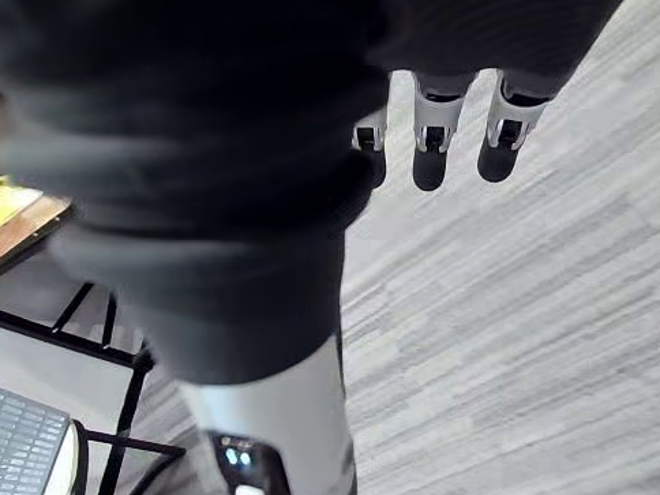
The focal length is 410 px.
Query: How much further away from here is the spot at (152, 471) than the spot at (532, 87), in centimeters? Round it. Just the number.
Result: 109
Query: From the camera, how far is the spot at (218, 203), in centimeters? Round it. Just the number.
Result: 6
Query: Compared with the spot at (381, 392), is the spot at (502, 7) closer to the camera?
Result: Yes
